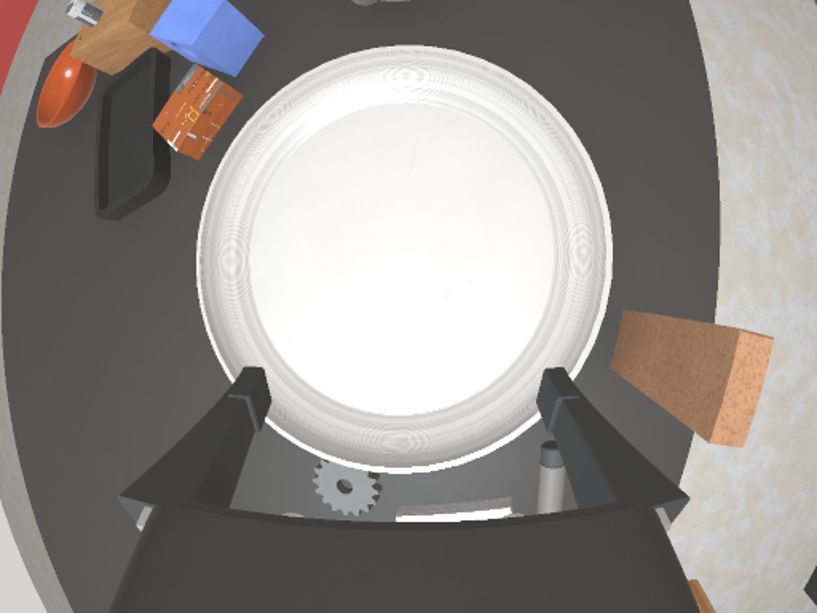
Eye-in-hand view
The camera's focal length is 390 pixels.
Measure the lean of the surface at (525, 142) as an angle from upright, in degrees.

55

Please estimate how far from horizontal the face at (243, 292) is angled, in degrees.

33

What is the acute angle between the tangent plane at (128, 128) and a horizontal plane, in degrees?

0

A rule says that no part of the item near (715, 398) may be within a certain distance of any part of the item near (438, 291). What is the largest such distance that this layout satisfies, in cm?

2

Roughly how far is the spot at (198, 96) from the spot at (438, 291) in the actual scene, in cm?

24

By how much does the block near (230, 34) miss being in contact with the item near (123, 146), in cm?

3

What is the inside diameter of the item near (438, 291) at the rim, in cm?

25

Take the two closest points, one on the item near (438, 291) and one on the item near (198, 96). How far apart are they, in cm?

5

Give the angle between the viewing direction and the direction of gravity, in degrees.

13

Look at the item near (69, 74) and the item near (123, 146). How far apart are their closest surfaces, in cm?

5

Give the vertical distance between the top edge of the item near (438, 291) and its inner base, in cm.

3

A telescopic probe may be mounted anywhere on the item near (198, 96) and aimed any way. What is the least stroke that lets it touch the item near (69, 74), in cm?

19

